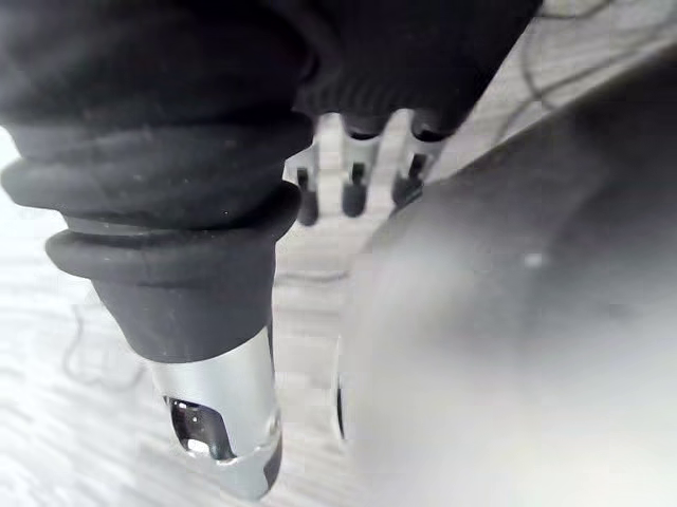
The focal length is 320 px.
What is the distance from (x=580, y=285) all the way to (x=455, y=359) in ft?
0.185

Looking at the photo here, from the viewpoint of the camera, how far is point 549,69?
49.5 centimetres

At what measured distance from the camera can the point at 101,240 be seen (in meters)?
0.071

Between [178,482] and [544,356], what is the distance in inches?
34.92

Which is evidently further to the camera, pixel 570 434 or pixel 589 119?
pixel 589 119

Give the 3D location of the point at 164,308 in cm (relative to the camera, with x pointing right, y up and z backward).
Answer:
(-4.3, -1.1, -8.2)

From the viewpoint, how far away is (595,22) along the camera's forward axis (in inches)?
18.60

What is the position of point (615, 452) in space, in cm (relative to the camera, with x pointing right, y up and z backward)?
(9.2, -6.0, -10.1)

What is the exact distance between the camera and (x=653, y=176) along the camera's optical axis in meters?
0.109

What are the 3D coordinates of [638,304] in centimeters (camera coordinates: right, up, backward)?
(9.9, -1.2, -10.2)

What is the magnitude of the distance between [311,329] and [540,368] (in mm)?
531

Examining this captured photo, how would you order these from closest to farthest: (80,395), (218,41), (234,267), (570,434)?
(218,41) < (234,267) < (570,434) < (80,395)

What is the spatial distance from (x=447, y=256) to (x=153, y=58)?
0.456 feet

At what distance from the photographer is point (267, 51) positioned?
56 millimetres

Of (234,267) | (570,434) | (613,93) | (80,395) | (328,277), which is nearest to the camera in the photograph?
(234,267)

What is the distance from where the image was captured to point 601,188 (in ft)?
0.392

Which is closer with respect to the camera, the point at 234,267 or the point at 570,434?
the point at 234,267

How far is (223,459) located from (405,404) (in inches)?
3.54

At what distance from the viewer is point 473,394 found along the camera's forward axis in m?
0.136

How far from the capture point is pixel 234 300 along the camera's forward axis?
0.086 m

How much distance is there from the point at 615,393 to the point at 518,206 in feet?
0.256

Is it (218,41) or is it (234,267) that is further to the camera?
(234,267)

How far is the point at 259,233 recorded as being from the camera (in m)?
0.072
